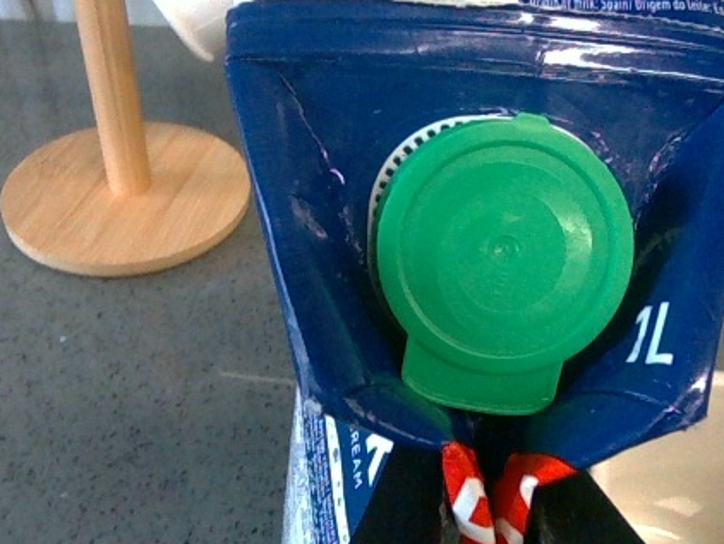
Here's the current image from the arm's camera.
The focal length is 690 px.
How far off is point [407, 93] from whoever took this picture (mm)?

82 mm

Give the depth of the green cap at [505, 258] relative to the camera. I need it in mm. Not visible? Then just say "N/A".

76 mm

